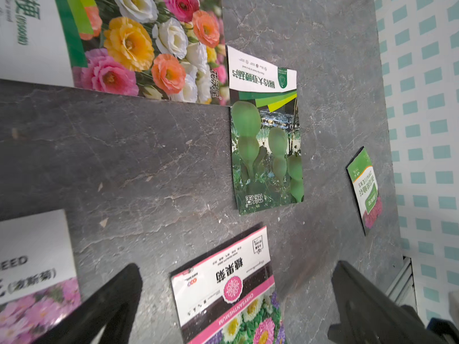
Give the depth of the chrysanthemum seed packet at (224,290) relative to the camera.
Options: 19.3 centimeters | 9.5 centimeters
19.3 centimeters
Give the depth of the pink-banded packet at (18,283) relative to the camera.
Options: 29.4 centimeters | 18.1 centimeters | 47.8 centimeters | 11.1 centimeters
11.1 centimeters
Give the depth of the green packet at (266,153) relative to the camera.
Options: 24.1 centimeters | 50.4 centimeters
24.1 centimeters
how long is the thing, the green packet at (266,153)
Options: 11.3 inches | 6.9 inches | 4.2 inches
6.9 inches
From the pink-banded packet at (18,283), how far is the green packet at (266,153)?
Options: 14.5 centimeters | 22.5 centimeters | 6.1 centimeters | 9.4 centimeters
22.5 centimeters
